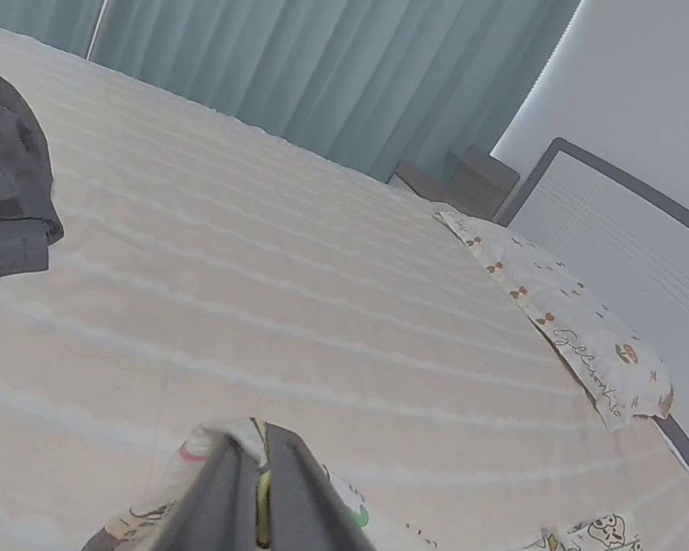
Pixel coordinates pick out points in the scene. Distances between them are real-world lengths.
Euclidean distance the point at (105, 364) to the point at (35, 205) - 16.7 cm.
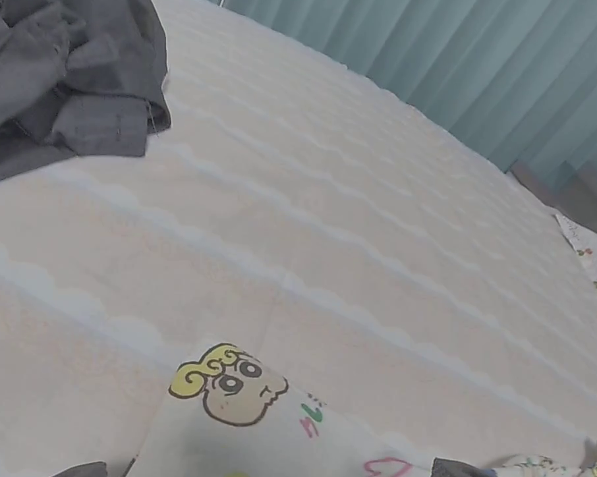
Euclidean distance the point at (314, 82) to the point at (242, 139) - 36.0 cm.
